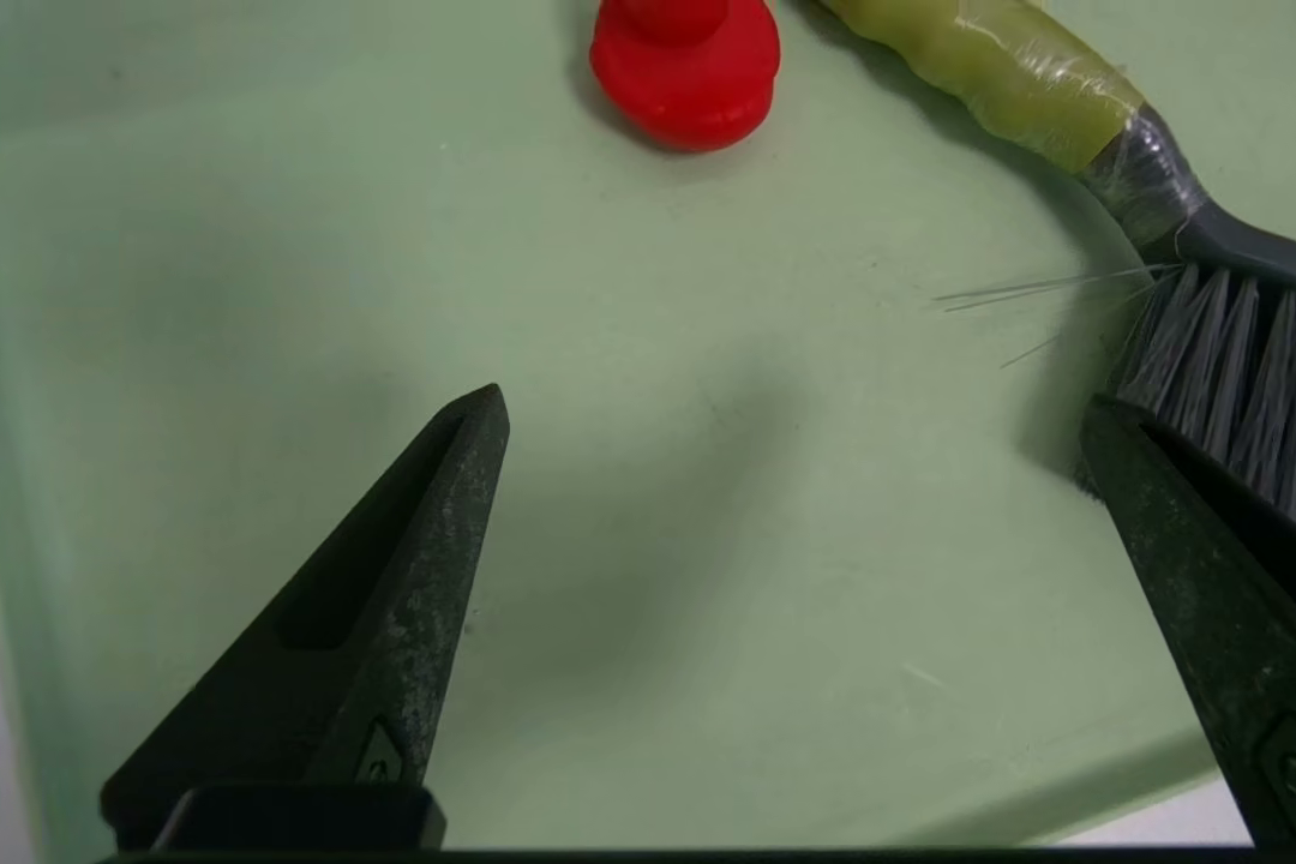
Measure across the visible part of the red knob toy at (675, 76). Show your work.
True span ≈ 4.4 cm
Opposite edges: (595, 76), (775, 76)
Span in pixels = 775 − 595 = 180 px
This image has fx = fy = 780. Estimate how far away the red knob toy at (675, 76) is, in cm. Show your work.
Distance from the camera = focal length × true span / span in pixels = 780 × 4.4 / 180 = 19.1 cm
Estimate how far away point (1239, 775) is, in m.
0.085
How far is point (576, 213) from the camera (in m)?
0.198
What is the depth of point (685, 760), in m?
0.187
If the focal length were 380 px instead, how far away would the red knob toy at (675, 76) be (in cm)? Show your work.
Distance from the camera = focal length × true span / span in pixels = 380 × 4.4 / 180 = 9.3 cm
